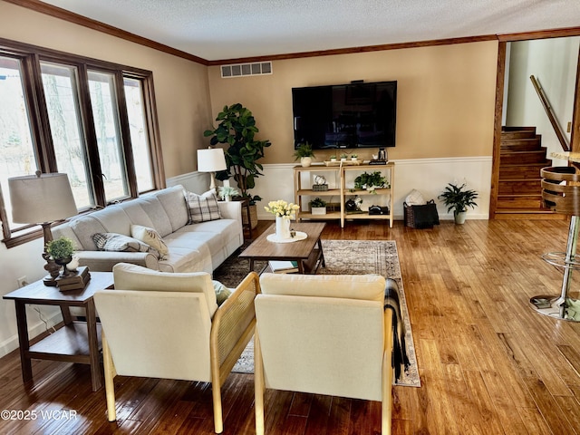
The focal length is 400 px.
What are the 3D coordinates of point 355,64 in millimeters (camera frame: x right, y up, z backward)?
(949, 2205, -5754)

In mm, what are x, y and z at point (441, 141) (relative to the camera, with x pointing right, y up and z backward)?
(2201, 1097, -5777)

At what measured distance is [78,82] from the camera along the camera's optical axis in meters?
3.71

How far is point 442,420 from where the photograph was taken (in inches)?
78.1

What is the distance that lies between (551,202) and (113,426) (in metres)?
3.17

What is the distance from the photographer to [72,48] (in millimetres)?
3564

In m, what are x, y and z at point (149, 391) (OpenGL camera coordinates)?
(-0.82, -1.02, -2.33)

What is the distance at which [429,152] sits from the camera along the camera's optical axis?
5844 mm

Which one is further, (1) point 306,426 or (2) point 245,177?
(2) point 245,177

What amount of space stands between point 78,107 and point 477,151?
16.7 ft

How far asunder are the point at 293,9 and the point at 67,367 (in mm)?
3428

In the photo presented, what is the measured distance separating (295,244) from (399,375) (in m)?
1.61

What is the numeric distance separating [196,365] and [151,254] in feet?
4.25

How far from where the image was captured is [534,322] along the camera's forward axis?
291cm

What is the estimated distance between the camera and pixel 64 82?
3.63 m

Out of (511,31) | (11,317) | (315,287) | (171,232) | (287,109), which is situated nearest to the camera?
(315,287)

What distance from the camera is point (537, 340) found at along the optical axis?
2.67 meters

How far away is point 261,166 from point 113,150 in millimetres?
2161

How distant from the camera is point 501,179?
20.7 feet

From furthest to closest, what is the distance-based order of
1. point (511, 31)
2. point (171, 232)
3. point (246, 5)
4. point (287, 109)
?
1. point (287, 109)
2. point (511, 31)
3. point (171, 232)
4. point (246, 5)

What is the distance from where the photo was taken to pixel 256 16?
3.83 m

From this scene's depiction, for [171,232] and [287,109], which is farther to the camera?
[287,109]

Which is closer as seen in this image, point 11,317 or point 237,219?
point 11,317
